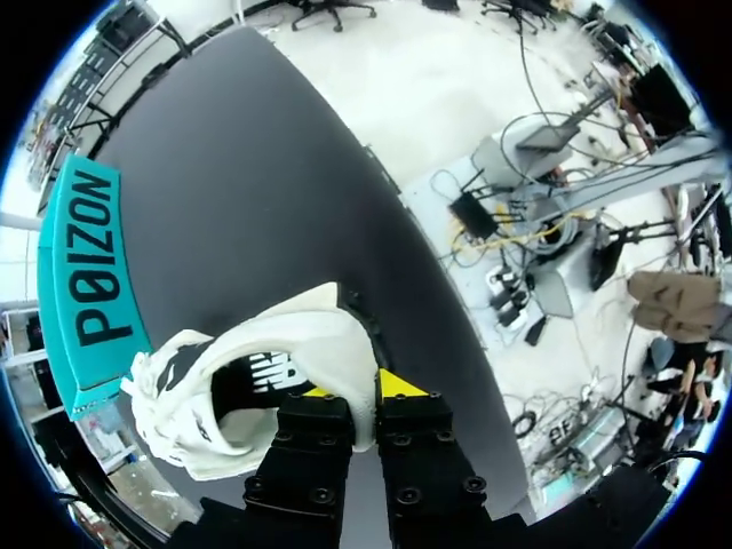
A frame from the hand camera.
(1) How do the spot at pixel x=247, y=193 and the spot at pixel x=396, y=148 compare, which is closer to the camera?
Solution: The spot at pixel x=247, y=193.
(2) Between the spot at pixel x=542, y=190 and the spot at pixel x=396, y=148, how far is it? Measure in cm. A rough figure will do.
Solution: 66 cm.
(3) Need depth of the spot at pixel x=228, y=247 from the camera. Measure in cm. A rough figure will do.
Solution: 24 cm.
